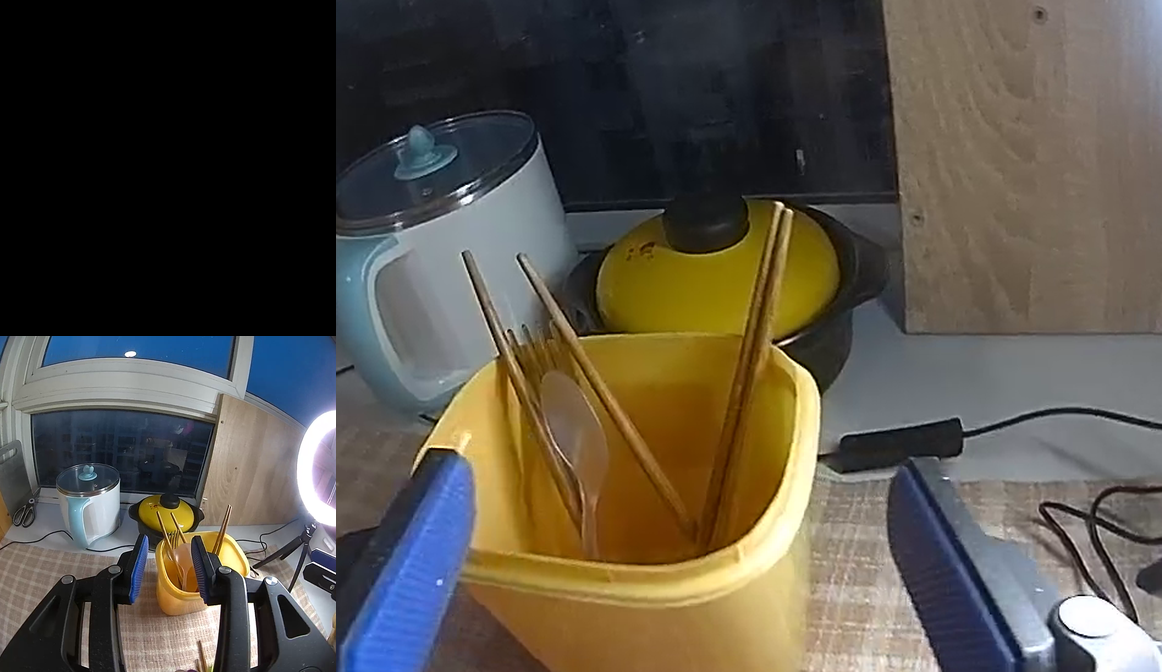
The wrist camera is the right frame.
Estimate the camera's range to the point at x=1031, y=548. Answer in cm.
Estimated at 35.2 centimetres.
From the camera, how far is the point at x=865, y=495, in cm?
Maybe 40.0 centimetres.
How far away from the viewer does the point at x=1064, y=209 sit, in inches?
Around 16.8 inches.
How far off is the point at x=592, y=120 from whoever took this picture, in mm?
Roughly 605 millimetres from the viewpoint.
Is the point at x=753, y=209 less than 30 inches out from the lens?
yes
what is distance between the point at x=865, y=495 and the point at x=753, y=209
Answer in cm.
Roughly 18.1 centimetres.
